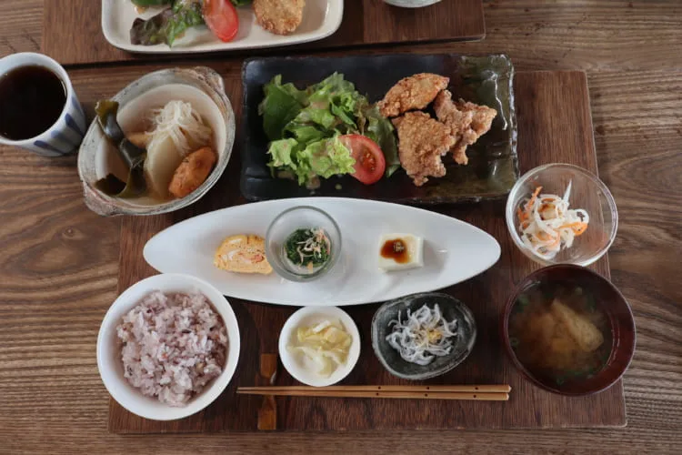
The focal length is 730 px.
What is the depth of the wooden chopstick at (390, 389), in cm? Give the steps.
Endpoints: (237, 389), (510, 387)
Physical size ≈ 23.4 cm
Size in pixels = sqrt((510 - 237)^2 + (389 - 387)^2) = 273 px
Depth = focal length * physical size / size in pixels = 730 * 23.4 / 273 = 62.6 cm
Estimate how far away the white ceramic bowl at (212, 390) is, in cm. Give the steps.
Endpoints: (168, 273), (168, 421)
Physical size ≈ 12.3 cm
Size in pixels = 421 - 273 = 148 px
Depth = focal length * physical size / size in pixels = 730 * 12.3 / 148 = 60.7 cm
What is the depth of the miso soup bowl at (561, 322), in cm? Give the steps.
Endpoints: (503, 329), (636, 329)
Physical size ≈ 10.8 cm
Size in pixels = 636 - 503 = 133 px
Depth = focal length * physical size / size in pixels = 730 * 10.8 / 133 = 59.3 cm
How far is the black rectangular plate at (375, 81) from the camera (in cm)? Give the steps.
Endpoints: (242, 128), (517, 128)
Physical size ≈ 25.4 cm
Size in pixels = 517 - 242 = 275 px
Depth = focal length * physical size / size in pixels = 730 * 25.4 / 275 = 67.4 cm
